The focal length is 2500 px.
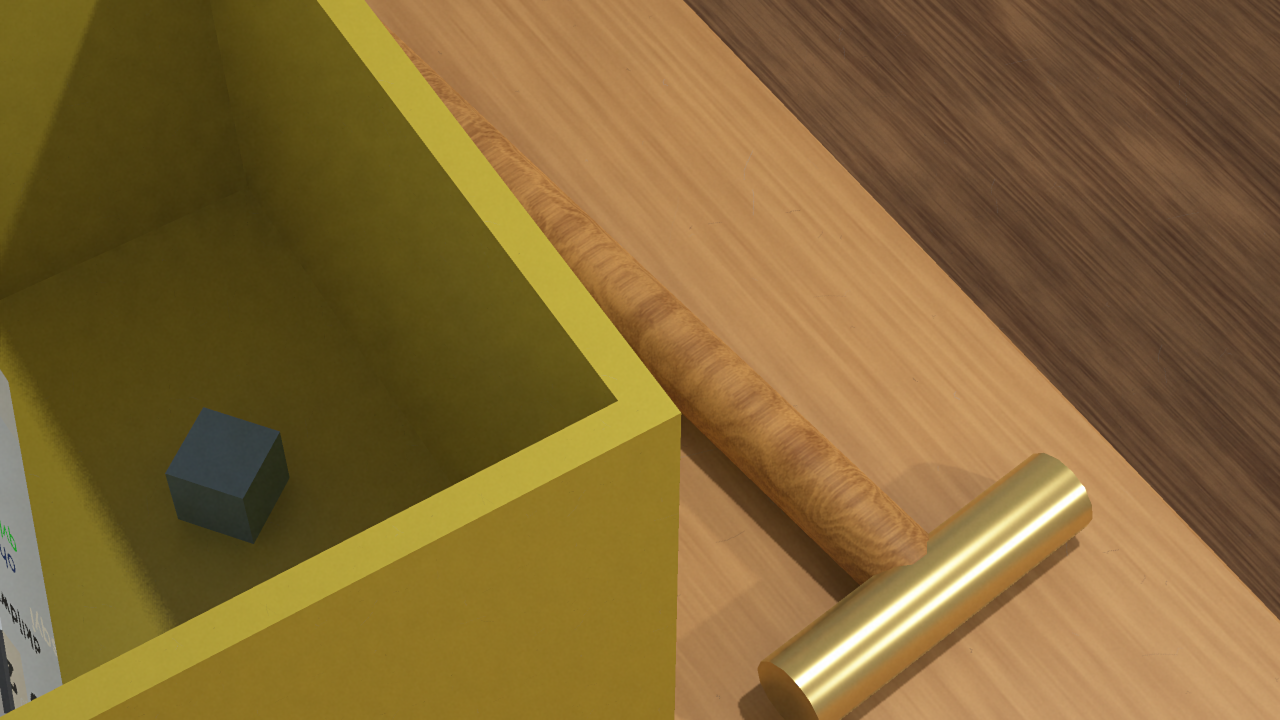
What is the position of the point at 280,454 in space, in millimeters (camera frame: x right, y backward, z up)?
(-108, -753, -28)

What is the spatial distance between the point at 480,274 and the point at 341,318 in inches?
6.78

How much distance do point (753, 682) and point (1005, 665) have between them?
7.4 cm

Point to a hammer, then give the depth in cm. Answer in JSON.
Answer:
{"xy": [804, 470], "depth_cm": 74.3}

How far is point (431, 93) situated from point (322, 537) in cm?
17.5

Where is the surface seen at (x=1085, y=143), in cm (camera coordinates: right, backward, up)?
(33.0, -184.8, 16.0)

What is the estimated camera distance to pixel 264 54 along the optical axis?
0.732 meters

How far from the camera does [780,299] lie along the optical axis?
0.811 metres

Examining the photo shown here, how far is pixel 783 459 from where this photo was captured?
2.447 ft

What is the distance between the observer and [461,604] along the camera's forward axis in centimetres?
58.6

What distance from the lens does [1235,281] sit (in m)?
1.772

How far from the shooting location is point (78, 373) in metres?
0.790

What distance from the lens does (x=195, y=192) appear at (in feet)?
2.696

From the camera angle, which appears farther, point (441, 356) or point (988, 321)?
point (988, 321)

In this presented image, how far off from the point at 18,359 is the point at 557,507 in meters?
0.281

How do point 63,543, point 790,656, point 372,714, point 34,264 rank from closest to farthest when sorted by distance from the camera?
point 372,714 < point 790,656 < point 63,543 < point 34,264

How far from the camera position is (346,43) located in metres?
0.649
